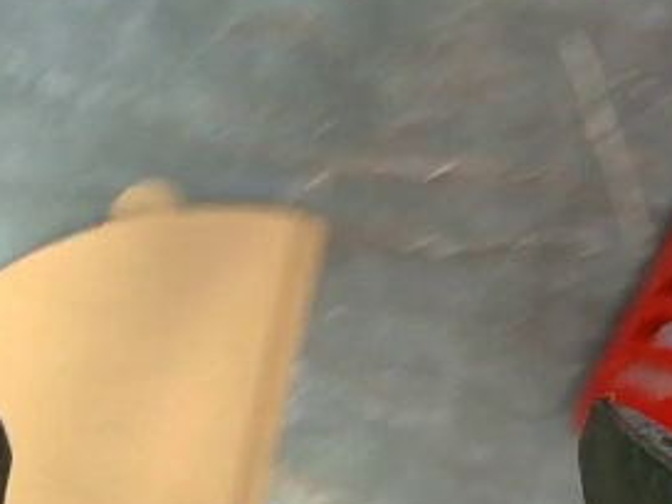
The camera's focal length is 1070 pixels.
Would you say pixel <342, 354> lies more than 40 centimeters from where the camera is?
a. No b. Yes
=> a
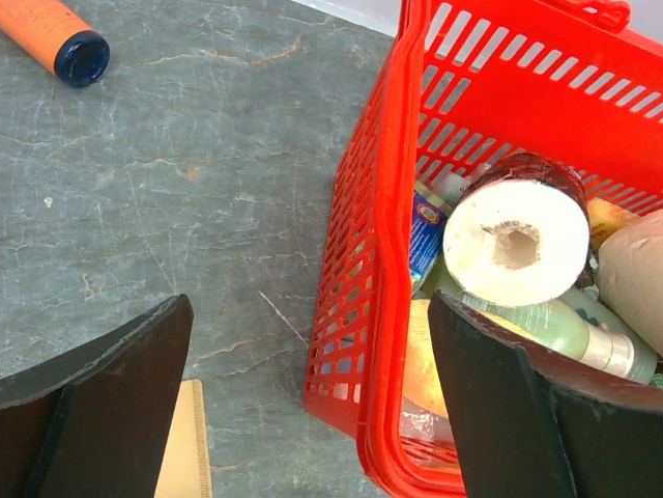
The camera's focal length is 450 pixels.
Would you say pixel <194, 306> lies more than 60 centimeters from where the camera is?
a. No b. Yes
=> a
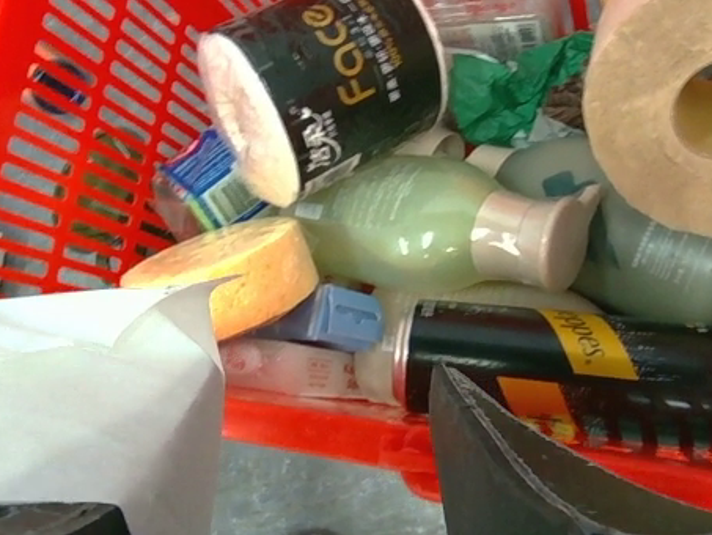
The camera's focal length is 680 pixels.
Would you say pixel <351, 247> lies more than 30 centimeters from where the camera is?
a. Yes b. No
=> a
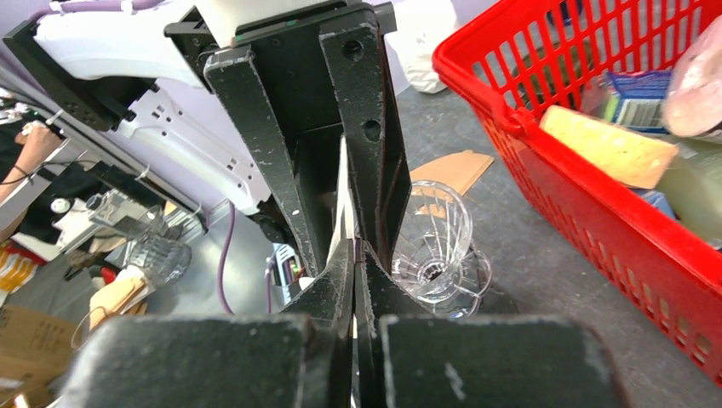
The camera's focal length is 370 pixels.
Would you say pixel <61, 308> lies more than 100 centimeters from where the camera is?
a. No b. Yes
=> b
